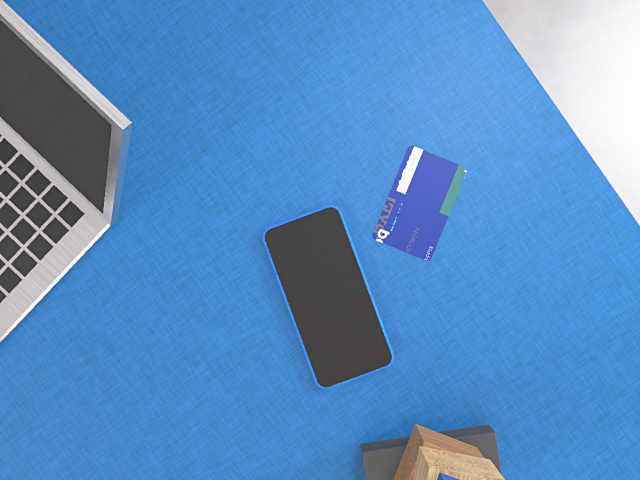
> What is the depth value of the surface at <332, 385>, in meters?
0.652 metres
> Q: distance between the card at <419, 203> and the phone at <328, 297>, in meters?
0.111 metres
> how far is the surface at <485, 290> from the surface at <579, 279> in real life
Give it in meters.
0.081 metres
